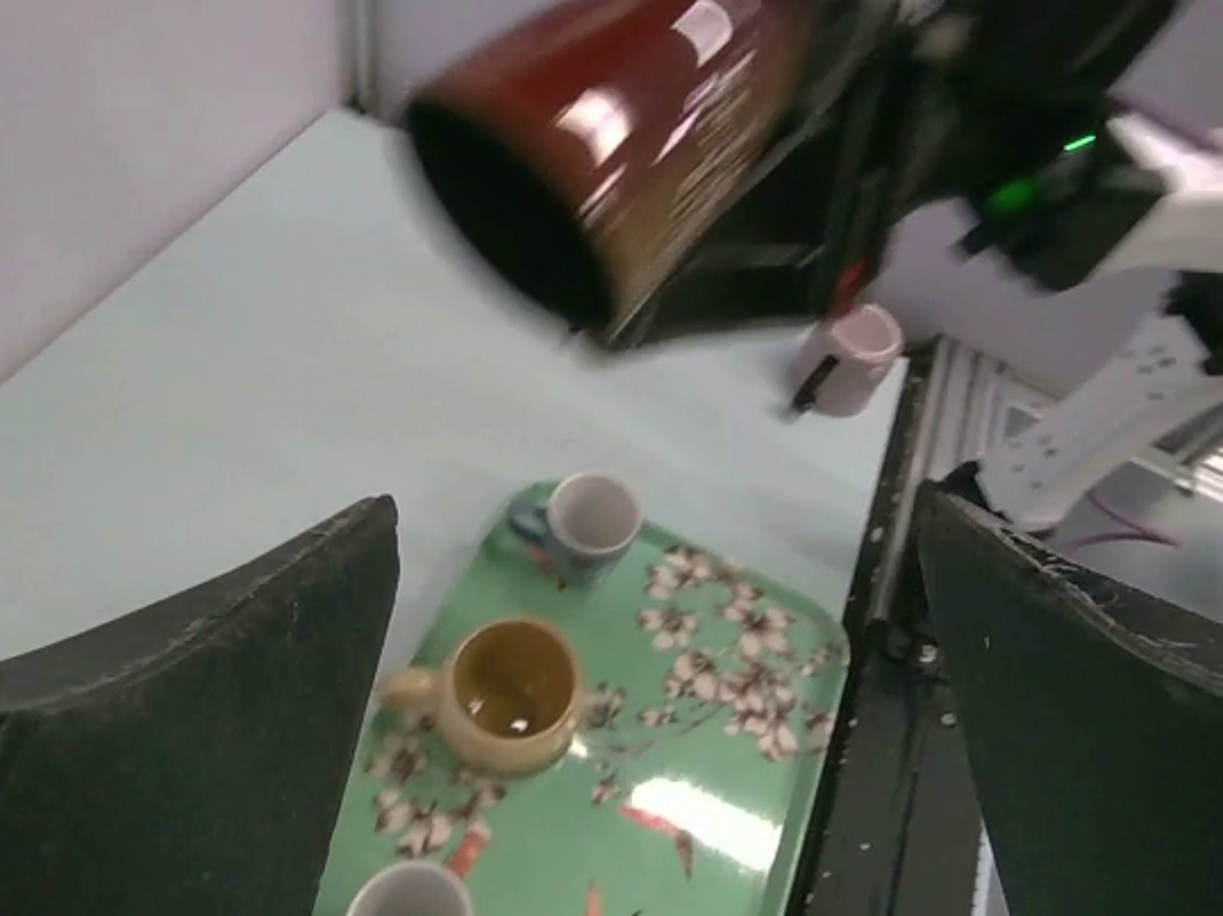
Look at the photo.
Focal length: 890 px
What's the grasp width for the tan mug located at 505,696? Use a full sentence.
The span of the tan mug located at 505,696 from edge to edge is 9.6 cm.
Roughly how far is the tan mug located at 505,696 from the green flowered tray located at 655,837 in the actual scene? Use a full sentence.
Measured in 3D, the distance from the tan mug located at 505,696 to the green flowered tray located at 655,837 is 14.4 cm.
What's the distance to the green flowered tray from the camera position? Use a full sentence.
Relative to the camera, the green flowered tray sits at a depth of 61.6 cm.
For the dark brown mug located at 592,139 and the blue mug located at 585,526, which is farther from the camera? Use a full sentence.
When the dark brown mug located at 592,139 and the blue mug located at 585,526 are compared by camera distance, the farther is the blue mug.
